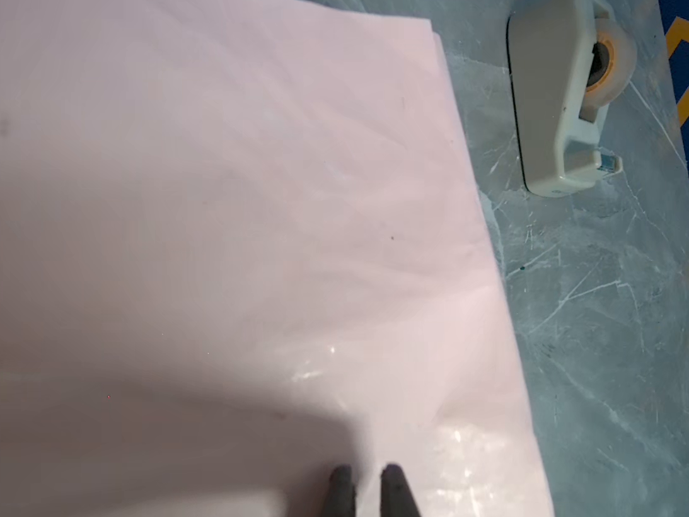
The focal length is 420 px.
the tape dispenser seen at x=561, y=94 depth from viewpoint: 0.254 metres
Distance (the tape dispenser seen at x=561, y=94, the spot at x=157, y=483): 0.278 metres
z offset the spot at x=634, y=174 from the spot at x=500, y=371: 0.255 metres
